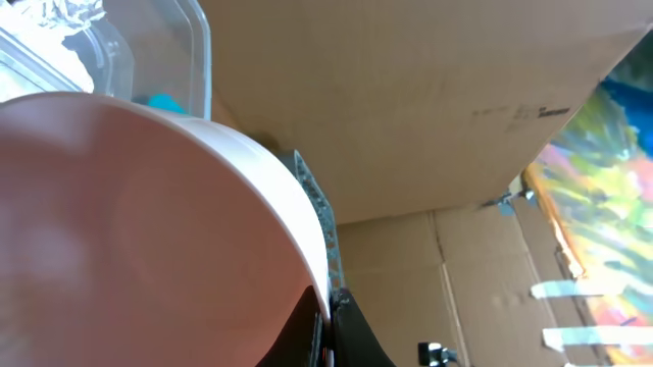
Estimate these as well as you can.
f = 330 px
nearer the camera? the spot at pixel x=402, y=268 or the bowl near x=133, y=224
Reply in plain English.

The nearer one is the bowl near x=133, y=224.

Which one is closer to the lens, the spot at pixel x=395, y=349 or the spot at pixel x=179, y=189, in this image? Reply in plain English.

The spot at pixel x=179, y=189, it seems.

How far does the camera sit from the spot at pixel x=194, y=311? Reply in plain English.

About 137mm from the camera.

Which object lies further away from the lens, the spot at pixel x=298, y=317 or the spot at pixel x=613, y=196? Reply in plain English.

The spot at pixel x=613, y=196 is deeper.

